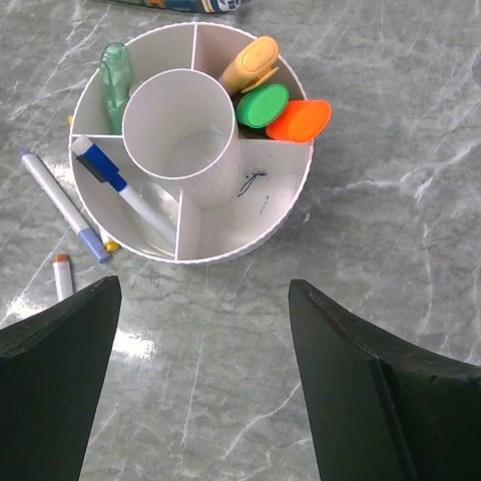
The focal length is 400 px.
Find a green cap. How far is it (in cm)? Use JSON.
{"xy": [263, 104], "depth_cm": 20.2}
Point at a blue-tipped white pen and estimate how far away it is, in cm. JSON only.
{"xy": [31, 160], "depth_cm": 34.0}
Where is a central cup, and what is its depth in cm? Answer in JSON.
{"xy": [180, 125], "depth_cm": 28.1}
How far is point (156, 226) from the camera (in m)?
0.271
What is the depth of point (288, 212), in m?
0.227
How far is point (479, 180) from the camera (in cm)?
30.3
